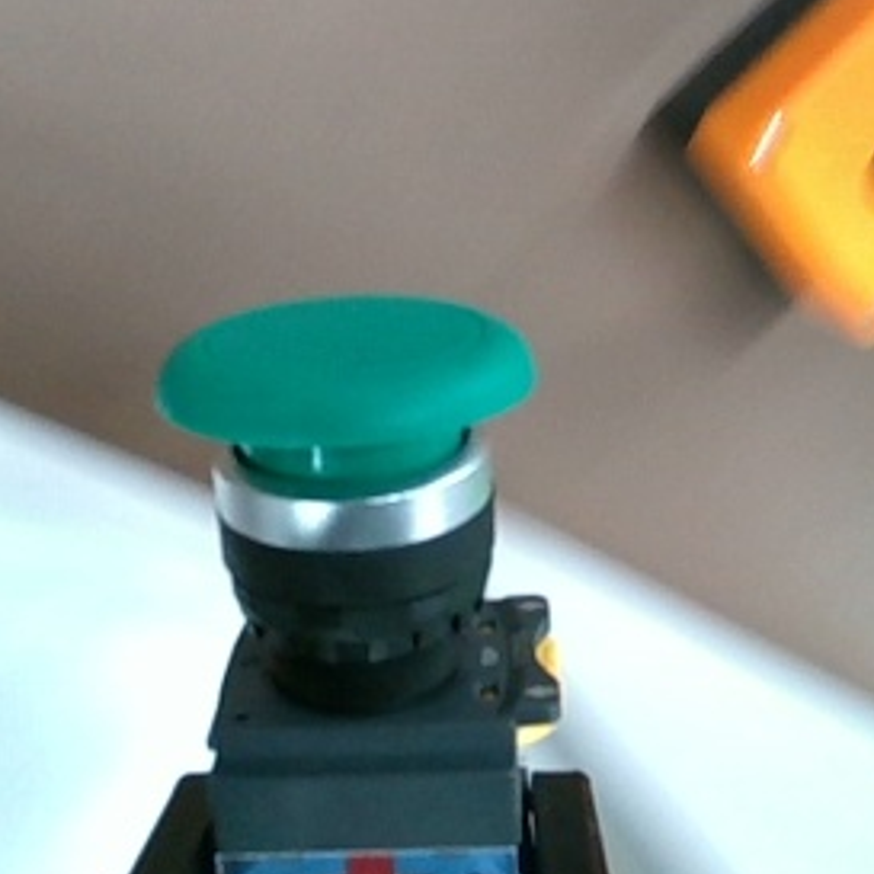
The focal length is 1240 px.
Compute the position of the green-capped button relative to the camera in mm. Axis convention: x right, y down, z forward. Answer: [-11, 1, 118]
